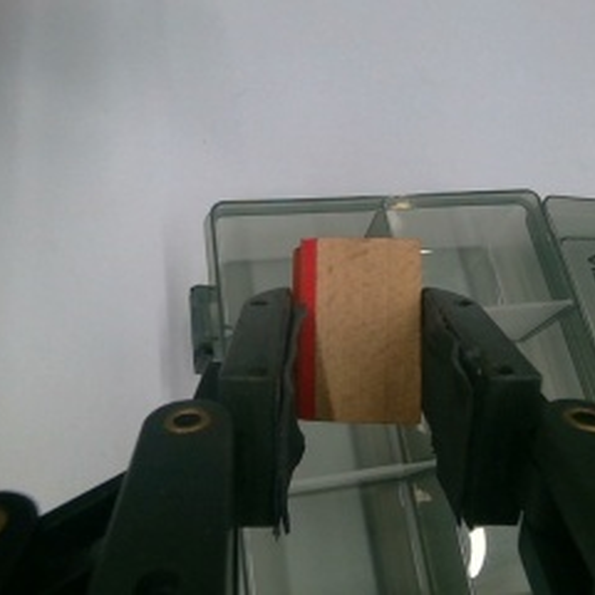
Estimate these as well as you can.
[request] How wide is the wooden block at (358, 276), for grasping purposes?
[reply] 1.9 centimetres
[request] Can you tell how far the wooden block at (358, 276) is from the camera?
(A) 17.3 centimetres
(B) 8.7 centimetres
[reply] (B)
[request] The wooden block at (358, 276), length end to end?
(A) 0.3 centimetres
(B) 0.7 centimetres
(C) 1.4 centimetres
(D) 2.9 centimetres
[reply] (D)
